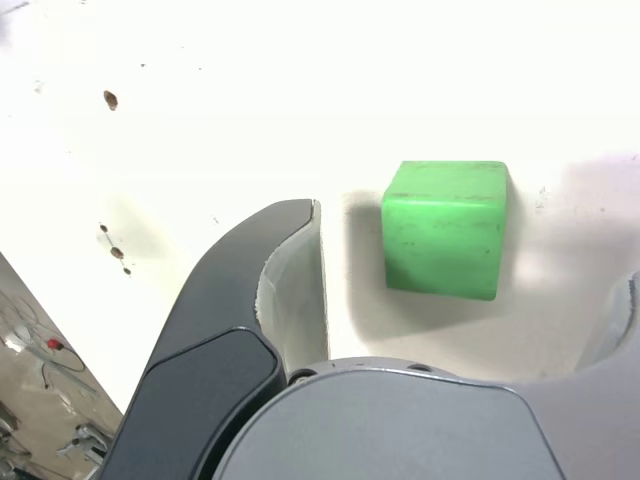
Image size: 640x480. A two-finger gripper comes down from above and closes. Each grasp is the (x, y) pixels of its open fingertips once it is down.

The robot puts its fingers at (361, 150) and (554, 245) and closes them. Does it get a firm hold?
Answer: Yes

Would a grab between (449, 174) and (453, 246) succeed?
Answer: No

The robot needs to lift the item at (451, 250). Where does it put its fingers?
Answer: [[372, 207], [535, 216]]

